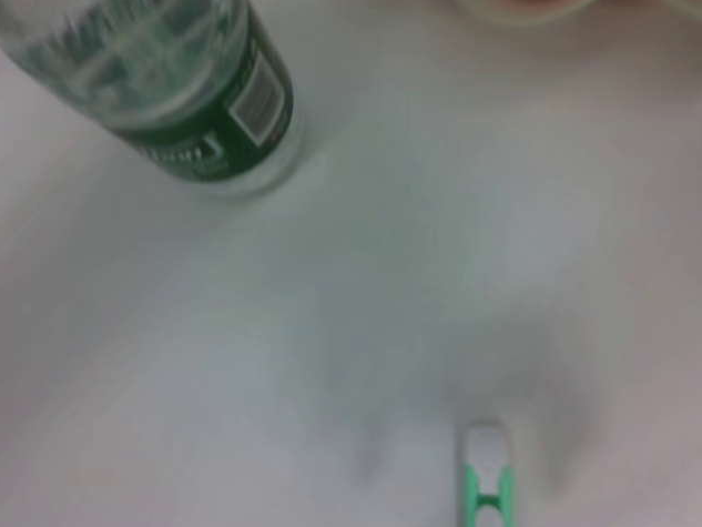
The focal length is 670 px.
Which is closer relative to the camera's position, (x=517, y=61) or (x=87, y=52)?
(x=87, y=52)

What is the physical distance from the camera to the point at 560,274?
243 mm

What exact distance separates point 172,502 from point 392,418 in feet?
0.28

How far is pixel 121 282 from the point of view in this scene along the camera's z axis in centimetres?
26.6

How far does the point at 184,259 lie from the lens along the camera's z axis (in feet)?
0.87

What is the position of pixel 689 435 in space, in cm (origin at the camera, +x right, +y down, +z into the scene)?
(11.3, 5.8, 22.6)

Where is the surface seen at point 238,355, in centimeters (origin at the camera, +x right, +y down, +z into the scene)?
(-4.2, 3.5, 25.3)

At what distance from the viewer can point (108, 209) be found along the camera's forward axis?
27.4 centimetres

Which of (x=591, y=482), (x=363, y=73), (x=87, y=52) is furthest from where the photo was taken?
(x=363, y=73)

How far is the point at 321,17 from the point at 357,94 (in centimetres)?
3.9

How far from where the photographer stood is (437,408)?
0.24m

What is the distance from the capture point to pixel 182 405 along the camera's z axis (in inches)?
9.91

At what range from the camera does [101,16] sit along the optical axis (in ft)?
0.49

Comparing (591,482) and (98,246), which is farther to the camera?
(98,246)

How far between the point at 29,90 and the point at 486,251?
0.670ft

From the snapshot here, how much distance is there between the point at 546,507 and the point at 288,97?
164mm

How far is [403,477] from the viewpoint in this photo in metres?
0.23

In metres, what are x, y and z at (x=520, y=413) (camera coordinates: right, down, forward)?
(0.059, 0.052, 0.234)

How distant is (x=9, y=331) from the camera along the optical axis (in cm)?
26.9

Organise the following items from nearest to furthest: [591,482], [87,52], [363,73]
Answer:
[87,52] → [591,482] → [363,73]

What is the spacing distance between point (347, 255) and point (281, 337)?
4.0 cm

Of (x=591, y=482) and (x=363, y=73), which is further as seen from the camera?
(x=363, y=73)

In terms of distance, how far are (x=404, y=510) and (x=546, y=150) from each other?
0.14m
